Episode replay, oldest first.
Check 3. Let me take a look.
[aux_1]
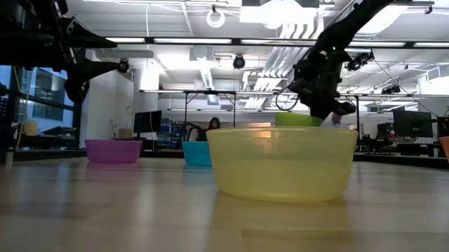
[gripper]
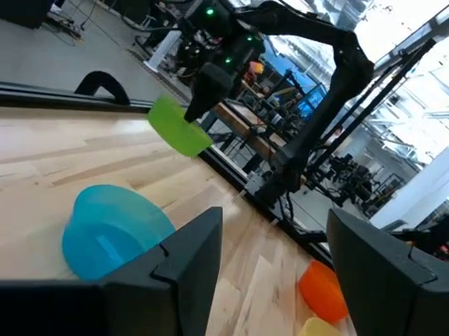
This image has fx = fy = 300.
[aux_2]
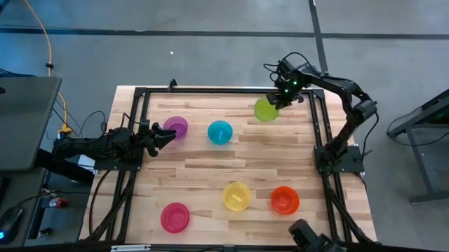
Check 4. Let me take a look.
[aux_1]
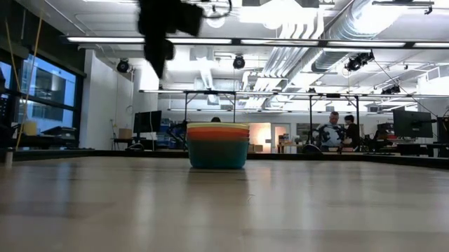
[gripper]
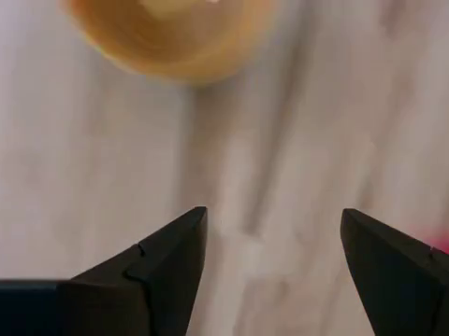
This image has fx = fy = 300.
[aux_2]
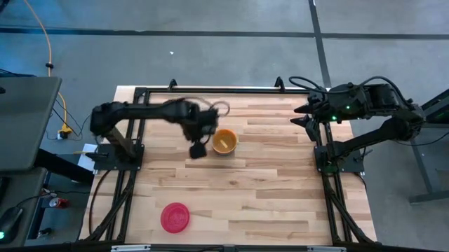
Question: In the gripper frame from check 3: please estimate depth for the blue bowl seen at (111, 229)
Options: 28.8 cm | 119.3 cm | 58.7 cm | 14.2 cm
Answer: 28.8 cm

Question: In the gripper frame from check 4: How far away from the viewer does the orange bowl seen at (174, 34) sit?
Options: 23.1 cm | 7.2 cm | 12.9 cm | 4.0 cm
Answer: 23.1 cm

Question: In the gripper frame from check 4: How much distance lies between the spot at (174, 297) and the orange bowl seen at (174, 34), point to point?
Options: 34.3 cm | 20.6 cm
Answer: 20.6 cm

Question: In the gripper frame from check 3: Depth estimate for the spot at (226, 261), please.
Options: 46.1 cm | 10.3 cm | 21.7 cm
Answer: 46.1 cm

